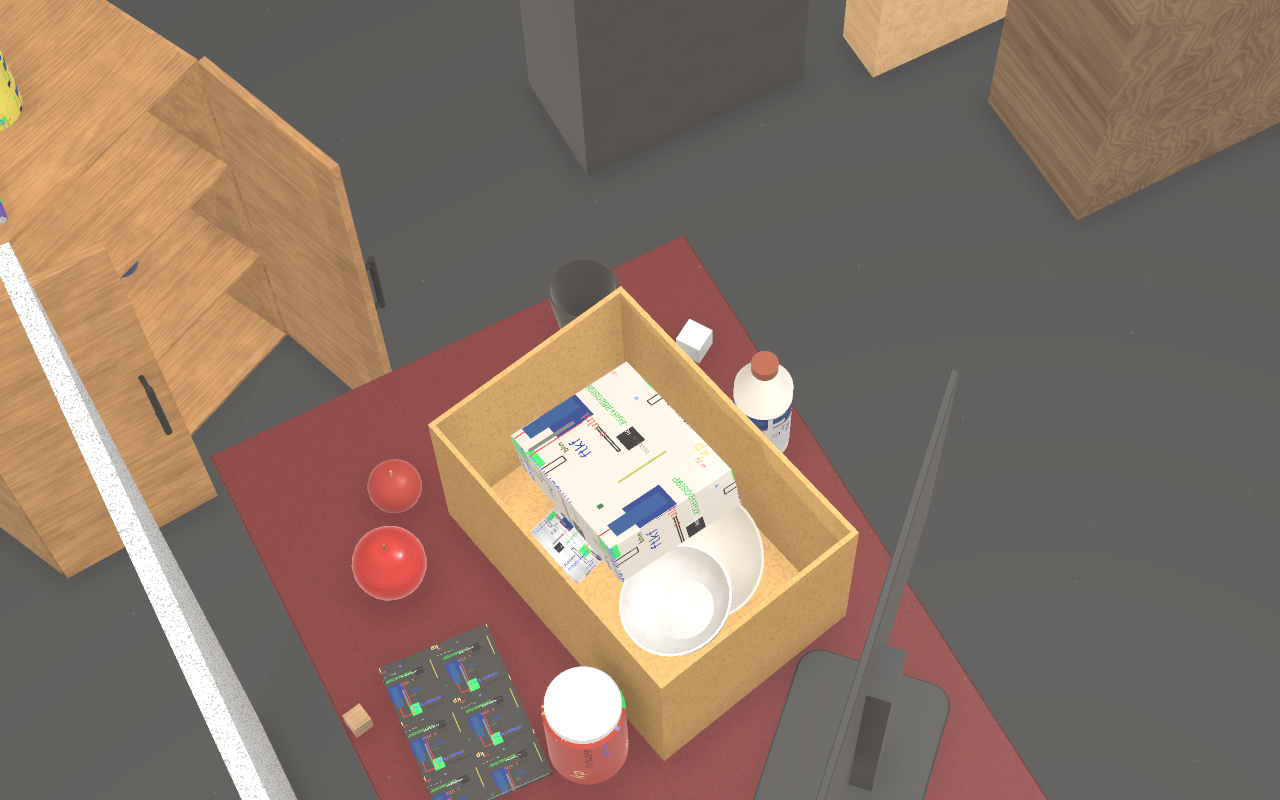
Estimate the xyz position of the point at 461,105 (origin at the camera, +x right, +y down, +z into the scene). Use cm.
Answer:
(-30.4, -50.2, 371.0)

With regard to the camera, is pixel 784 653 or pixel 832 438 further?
pixel 832 438

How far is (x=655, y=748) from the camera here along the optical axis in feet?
7.61

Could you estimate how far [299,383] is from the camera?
3.46 m

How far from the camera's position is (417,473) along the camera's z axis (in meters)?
2.44

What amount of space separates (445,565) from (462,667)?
128mm

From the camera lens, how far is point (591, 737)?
2.19m

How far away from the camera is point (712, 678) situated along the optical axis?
87.45 inches

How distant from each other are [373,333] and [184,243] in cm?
36.8

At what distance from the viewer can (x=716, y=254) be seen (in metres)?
3.56

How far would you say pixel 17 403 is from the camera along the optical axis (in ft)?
9.47

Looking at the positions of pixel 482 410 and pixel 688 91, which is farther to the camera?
pixel 688 91

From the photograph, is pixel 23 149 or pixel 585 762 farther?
pixel 23 149

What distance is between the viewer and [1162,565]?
10.779 feet

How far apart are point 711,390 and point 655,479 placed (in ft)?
0.41

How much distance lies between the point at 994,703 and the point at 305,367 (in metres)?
1.20

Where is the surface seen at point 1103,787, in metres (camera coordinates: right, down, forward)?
(0.665, 0.556, 3.126)
